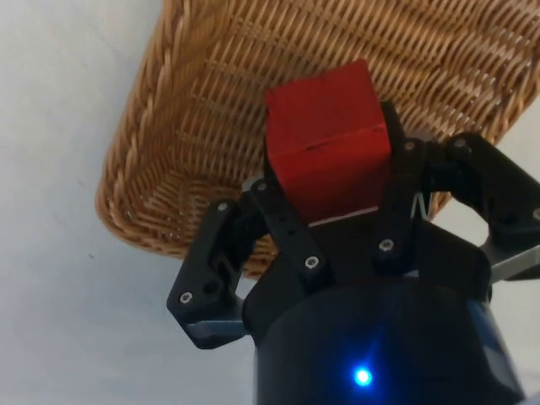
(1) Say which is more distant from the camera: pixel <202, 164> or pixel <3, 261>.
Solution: pixel <3, 261>
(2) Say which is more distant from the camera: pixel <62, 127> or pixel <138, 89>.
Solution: pixel <62, 127>
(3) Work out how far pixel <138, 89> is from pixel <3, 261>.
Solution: 22.4 cm
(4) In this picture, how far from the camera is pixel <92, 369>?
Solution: 49.4 cm
